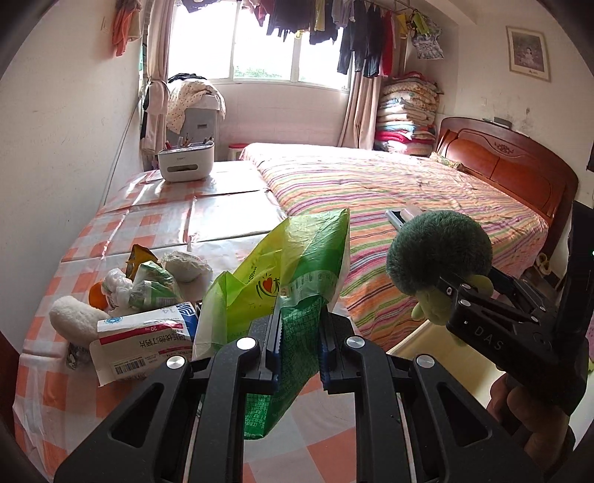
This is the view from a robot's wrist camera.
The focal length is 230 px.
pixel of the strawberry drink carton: Not found.
crinkled green plastic bag (x, y): (293, 268)
